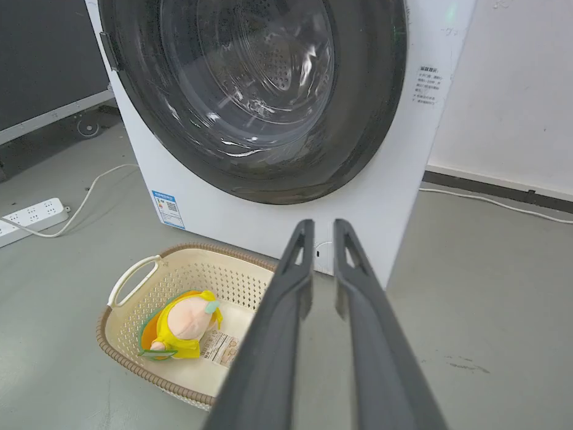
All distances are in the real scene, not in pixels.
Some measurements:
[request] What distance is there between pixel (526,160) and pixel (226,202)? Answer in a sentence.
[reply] A straight line from pixel (526,160) to pixel (226,202) would be 0.886 meters long.
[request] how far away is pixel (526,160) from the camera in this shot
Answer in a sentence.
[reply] The range from the camera to pixel (526,160) is 0.840 meters.
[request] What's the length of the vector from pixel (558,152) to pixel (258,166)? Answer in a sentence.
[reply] In the real scene, pixel (558,152) and pixel (258,166) are separated by 0.882 meters, point to point.
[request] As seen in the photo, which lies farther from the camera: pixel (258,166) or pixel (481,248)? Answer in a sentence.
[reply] Looking at pixel (258,166) and pixel (481,248), the one further back is pixel (481,248).
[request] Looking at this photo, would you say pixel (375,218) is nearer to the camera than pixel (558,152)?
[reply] yes
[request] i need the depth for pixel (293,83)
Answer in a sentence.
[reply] Seen from the camera, pixel (293,83) lies at a depth of 0.515 meters.
